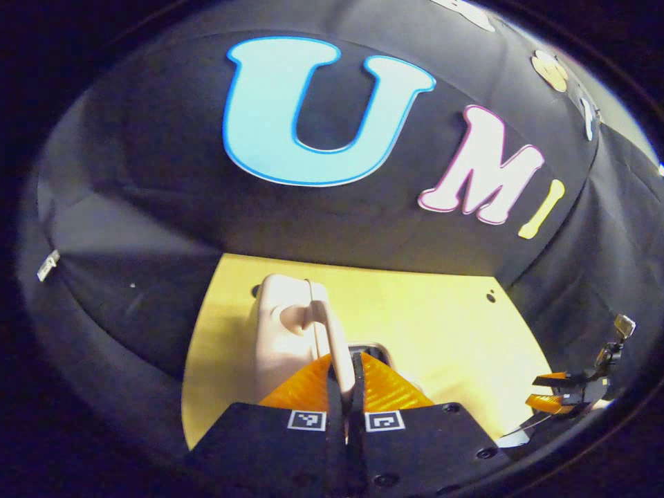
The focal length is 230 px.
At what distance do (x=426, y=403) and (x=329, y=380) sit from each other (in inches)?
1.94

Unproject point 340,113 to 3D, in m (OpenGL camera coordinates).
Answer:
(0.007, 0.217, -0.263)

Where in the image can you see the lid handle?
(331, 339)

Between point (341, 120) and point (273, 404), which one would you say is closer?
point (273, 404)

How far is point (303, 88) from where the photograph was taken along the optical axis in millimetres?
222

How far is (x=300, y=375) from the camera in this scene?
0.099m

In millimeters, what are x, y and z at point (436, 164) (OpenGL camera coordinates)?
(189, 178, -354)

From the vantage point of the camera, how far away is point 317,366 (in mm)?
110

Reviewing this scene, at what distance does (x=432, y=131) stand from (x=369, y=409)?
0.405 meters

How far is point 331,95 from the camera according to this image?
9.37 inches

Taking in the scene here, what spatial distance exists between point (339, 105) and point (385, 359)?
0.493m

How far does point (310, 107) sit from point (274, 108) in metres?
0.050

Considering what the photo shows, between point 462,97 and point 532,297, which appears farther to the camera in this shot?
point 532,297

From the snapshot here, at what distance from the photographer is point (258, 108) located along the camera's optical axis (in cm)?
23.8

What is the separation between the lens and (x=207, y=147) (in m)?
0.289

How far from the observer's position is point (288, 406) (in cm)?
7.0

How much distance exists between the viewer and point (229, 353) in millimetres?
347

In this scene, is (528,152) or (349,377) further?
(528,152)
